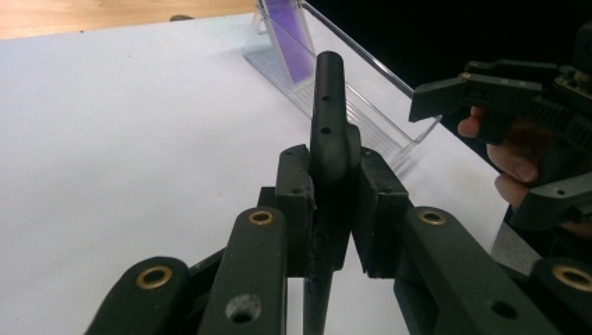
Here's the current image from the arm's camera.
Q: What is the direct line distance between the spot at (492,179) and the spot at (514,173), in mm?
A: 296 mm
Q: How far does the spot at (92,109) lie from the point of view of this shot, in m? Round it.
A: 0.28 m
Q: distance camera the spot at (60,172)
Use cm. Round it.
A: 24 cm
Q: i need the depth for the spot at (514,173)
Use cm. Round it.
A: 22 cm
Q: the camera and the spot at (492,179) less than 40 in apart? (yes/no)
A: yes
